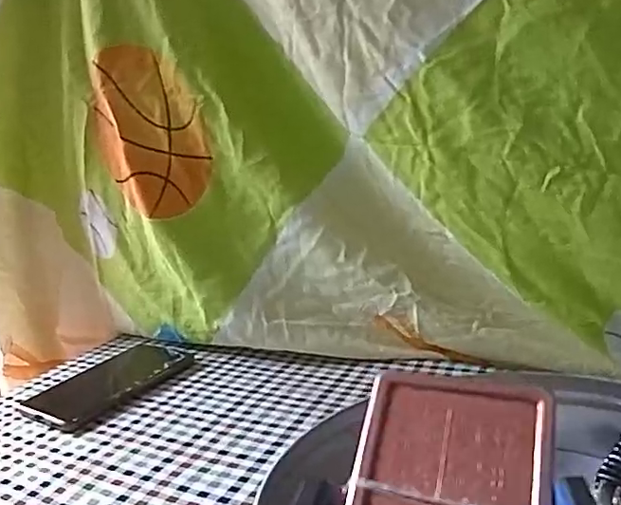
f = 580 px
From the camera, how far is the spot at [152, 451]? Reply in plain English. The spot at [152, 451] sits about 364 mm away.
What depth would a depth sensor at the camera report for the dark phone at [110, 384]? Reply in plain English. It's 462 mm away.
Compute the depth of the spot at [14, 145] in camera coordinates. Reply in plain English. Around 569 mm.
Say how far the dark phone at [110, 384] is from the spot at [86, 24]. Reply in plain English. Straight line: 346 mm.
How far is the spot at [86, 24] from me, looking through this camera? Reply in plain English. Around 523 mm.
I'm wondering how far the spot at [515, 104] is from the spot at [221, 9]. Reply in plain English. Around 275 mm.
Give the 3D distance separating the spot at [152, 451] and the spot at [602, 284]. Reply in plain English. About 373 mm.
